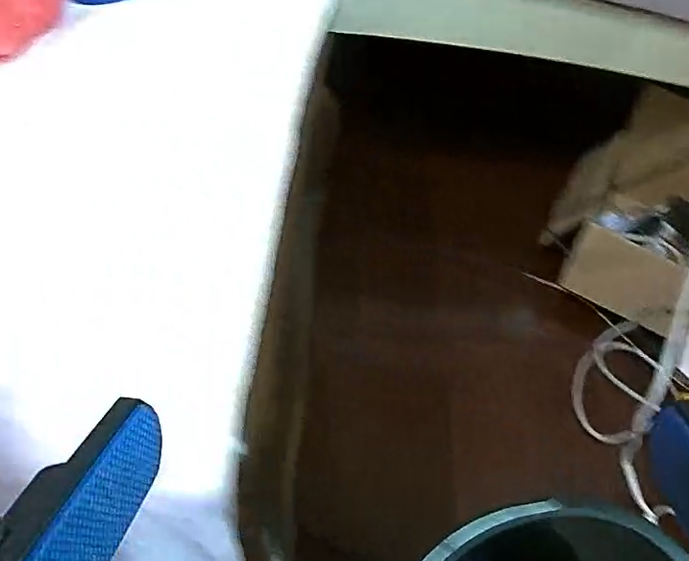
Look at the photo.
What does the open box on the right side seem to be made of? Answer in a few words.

Brown cardboard

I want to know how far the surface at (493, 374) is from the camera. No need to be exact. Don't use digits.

Seventy-one centimetres.

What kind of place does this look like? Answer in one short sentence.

It looks like an indoor room with a white-topped surface beside a dark reddish-brown floor.

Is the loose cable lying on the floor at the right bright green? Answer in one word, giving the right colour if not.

White

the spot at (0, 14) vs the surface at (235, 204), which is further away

The spot at (0, 14).

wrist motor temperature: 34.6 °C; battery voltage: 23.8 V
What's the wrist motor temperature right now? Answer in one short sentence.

The wrist motor temperature is 34.6 °C.

